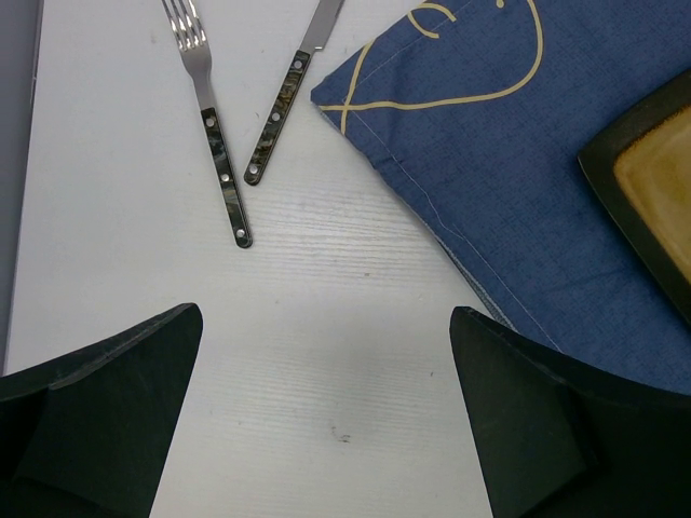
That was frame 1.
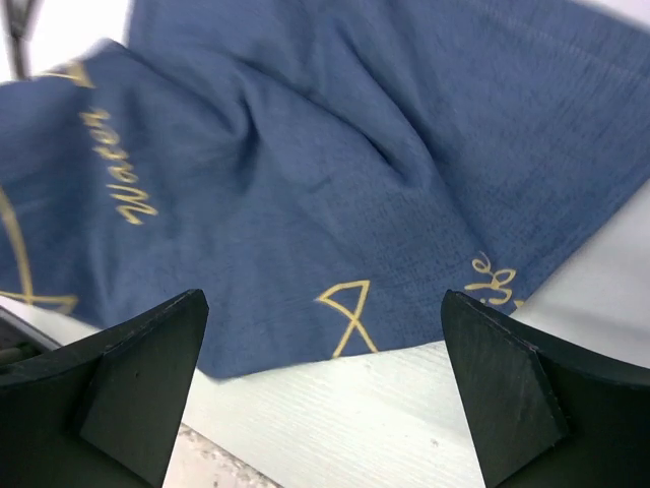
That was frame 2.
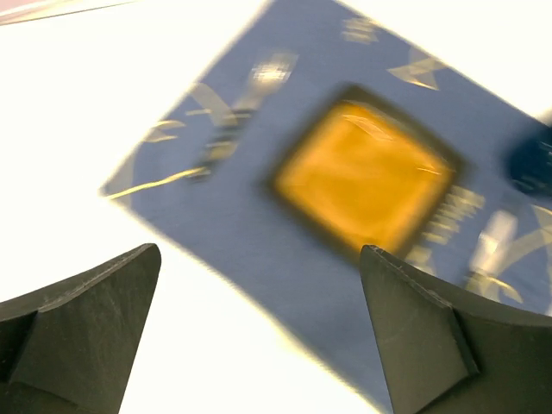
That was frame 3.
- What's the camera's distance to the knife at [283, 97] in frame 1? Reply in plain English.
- The camera is separated from the knife at [283, 97] in frame 1 by 336 mm.
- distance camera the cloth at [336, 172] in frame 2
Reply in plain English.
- The distance from the camera to the cloth at [336, 172] in frame 2 is 265 mm.
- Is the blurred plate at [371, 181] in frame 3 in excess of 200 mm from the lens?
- yes
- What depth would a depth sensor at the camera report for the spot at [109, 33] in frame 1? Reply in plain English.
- The depth of the spot at [109, 33] in frame 1 is 353 mm.
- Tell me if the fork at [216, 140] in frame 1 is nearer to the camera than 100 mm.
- no
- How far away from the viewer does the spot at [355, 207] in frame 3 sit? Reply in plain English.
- The distance between the lens and the spot at [355, 207] in frame 3 is 421 mm.
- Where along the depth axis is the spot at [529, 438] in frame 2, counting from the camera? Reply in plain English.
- The spot at [529, 438] in frame 2 is at a depth of 84 mm.
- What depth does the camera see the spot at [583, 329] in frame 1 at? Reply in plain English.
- The spot at [583, 329] in frame 1 sits 316 mm from the camera.
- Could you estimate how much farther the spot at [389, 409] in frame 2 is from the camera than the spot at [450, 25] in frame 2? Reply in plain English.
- Behind the spot at [450, 25] in frame 2, at a greater camera distance, sits the spot at [389, 409] in frame 2, by 35 mm.
